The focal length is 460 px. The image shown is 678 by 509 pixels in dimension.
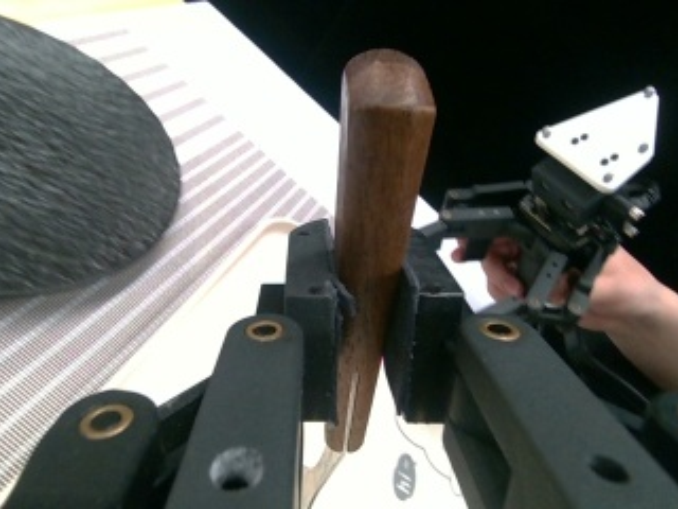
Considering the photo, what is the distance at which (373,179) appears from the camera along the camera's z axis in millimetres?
77

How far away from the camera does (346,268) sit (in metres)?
0.088

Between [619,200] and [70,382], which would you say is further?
[619,200]

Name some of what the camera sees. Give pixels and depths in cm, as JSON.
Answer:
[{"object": "handle", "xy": [380, 181], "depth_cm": 7.7}]

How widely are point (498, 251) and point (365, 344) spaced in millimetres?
282

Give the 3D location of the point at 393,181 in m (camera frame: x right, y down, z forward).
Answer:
(0.009, -0.012, 0.077)

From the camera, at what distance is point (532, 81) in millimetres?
804

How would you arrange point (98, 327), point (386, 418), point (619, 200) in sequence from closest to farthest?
point (98, 327) → point (619, 200) → point (386, 418)

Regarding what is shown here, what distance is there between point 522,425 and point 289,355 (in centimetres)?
3.2

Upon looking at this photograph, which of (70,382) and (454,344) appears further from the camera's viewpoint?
(70,382)

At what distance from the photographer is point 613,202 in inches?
10.66

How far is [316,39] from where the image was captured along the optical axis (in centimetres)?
92.1

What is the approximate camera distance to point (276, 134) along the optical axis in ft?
1.455

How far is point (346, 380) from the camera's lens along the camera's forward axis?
0.101 metres

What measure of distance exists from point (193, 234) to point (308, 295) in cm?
25.5

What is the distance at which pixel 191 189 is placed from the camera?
337 millimetres

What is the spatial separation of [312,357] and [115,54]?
38.7 cm

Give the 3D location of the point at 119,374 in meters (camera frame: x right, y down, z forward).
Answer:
(-0.112, 0.061, 0.226)
